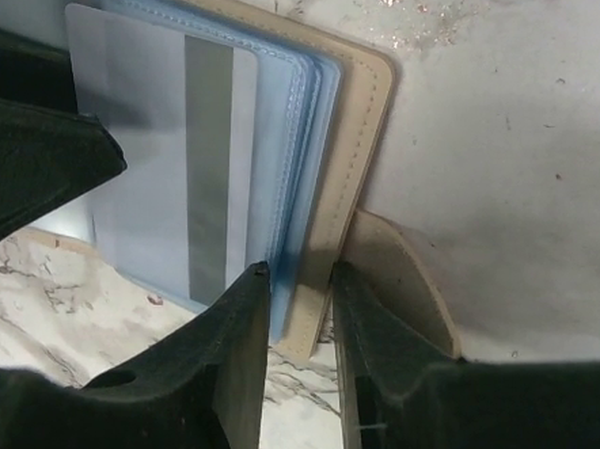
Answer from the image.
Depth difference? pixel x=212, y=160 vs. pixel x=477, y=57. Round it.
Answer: 4cm.
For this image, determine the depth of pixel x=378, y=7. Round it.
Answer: 11cm.
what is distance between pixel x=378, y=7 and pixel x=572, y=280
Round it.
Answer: 8cm.
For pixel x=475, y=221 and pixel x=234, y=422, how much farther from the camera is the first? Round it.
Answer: 3cm.
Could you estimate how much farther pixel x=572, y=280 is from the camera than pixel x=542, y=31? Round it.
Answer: 2cm.
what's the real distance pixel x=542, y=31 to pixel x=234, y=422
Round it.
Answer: 9cm.
